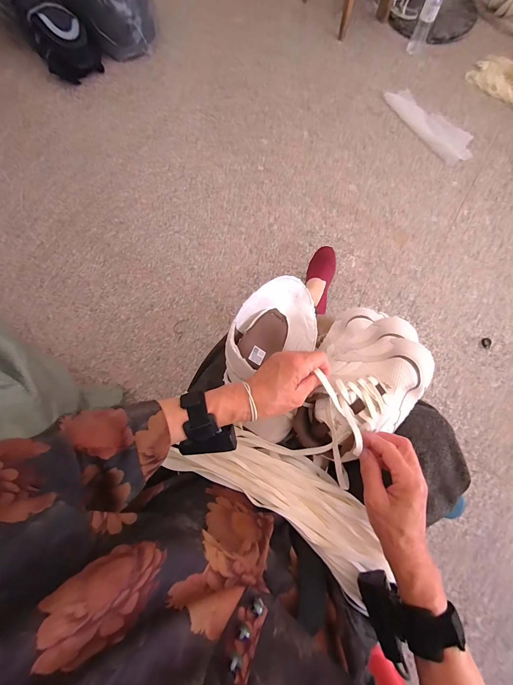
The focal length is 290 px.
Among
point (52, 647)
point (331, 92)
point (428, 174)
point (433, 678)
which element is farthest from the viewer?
point (331, 92)

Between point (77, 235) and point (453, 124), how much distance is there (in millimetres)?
1475

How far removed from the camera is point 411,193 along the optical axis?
105.0 centimetres

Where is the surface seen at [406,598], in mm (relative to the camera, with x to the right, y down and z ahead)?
(149, 253, 285)

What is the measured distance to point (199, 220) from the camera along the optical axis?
3.333 ft

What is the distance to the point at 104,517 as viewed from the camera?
25.0 centimetres

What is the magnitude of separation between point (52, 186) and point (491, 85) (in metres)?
1.741

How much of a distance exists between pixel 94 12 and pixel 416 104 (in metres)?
1.251

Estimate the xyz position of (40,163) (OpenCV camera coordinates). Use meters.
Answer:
(-0.766, -0.635, 1.024)

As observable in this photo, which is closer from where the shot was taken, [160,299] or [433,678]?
[433,678]

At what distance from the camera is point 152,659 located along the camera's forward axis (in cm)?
16.9

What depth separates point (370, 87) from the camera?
3.877ft

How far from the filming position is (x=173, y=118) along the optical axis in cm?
112.0

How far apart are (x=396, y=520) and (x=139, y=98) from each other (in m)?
1.524

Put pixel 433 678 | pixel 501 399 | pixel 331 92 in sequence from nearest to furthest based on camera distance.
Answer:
pixel 433 678 < pixel 501 399 < pixel 331 92

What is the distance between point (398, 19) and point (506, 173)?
32.71 inches

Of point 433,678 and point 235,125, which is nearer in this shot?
point 433,678

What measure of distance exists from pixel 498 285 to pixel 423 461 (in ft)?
2.896

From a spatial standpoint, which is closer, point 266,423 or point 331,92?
point 266,423

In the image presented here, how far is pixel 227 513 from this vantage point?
0.337 m

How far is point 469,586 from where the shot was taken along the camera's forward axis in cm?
74.5

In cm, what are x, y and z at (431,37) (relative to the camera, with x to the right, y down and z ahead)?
(76.2, -132.9, 126.1)

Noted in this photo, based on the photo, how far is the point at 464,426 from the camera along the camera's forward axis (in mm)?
844
